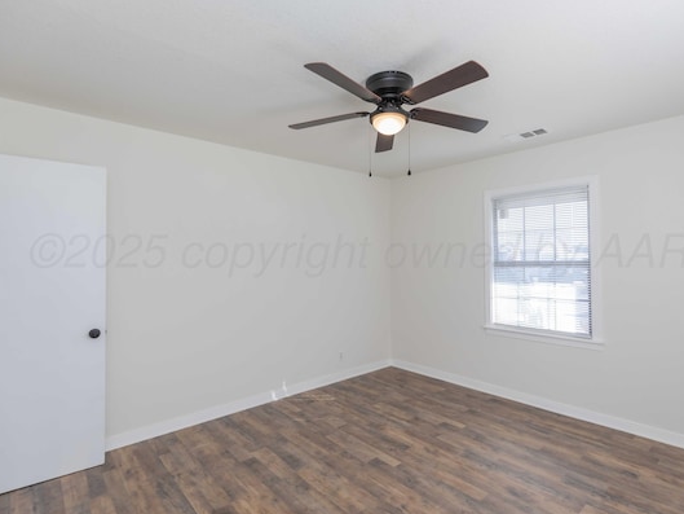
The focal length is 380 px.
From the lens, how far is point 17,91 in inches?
103

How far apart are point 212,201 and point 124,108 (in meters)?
1.08

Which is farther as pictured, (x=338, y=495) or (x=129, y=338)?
(x=129, y=338)

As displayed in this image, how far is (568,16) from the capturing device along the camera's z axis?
1.70 meters

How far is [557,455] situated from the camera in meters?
2.81

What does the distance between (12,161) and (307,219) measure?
8.38 feet

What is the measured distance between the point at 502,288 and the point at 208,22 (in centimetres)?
366

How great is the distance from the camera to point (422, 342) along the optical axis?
4.90 meters

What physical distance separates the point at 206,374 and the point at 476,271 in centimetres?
308

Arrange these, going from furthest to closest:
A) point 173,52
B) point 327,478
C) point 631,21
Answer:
point 327,478 > point 173,52 > point 631,21

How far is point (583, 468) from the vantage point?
2.63 m

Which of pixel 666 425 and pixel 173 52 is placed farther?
pixel 666 425

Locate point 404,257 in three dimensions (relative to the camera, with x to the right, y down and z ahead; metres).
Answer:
(0.87, 0.00, 5.16)

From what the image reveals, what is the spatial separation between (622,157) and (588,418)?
238cm

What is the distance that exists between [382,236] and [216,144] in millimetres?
2488

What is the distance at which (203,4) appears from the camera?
1694 millimetres

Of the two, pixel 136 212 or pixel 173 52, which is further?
pixel 136 212

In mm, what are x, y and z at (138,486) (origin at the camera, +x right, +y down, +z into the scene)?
(-1357, 1537, 2614)

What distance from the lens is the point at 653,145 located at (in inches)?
120

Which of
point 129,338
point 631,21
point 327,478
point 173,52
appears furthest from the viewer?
point 129,338

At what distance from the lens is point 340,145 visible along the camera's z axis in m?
3.73

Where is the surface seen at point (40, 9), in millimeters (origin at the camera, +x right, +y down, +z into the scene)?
(-1357, -1118, 1764)

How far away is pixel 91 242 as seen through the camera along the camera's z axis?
2.95 metres
